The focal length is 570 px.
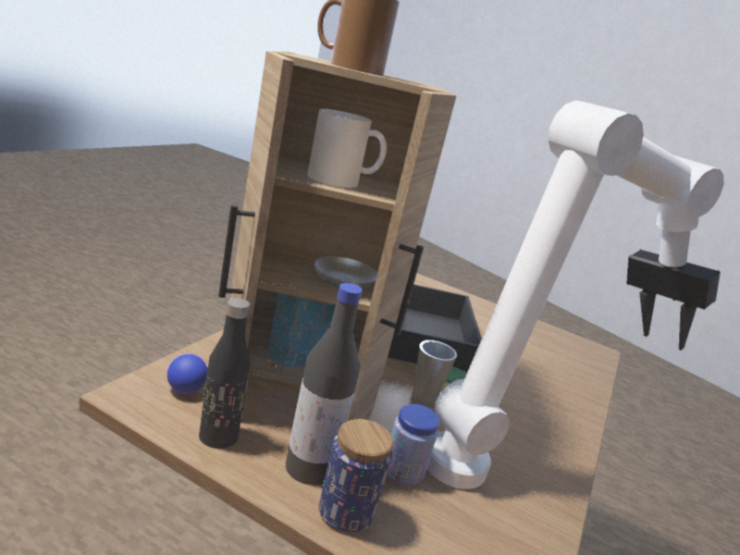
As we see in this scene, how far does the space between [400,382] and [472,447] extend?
0.302 meters

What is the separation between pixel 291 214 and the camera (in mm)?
1097

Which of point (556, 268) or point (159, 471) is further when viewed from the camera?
point (159, 471)

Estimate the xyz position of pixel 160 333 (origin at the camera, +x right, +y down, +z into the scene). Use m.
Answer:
(-1.008, 0.269, 2.763)

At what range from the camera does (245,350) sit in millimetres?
826

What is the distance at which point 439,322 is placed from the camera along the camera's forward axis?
145.7 centimetres

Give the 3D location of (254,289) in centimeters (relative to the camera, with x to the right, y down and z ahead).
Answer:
(-16.9, 1.7, 84.5)

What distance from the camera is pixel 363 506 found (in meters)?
0.750

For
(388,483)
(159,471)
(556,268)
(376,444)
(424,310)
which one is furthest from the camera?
(159,471)

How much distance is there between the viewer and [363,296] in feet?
3.334

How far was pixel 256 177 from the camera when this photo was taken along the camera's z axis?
832mm

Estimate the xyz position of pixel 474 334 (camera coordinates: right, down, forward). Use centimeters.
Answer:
(23.6, 12.9, 130.3)

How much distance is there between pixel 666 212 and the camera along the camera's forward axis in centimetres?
94.3

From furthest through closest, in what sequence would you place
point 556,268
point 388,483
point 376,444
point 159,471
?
point 159,471, point 388,483, point 556,268, point 376,444

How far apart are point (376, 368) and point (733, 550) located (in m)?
2.090

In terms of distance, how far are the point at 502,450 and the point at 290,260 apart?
520 mm

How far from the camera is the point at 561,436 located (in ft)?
3.613

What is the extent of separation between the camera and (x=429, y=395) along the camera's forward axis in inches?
42.56

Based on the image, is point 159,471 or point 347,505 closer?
point 347,505

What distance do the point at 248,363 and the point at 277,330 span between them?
26.0 cm

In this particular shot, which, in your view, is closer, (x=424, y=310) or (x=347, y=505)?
(x=347, y=505)

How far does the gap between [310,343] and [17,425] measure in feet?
4.904

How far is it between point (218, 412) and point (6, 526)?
1252 mm
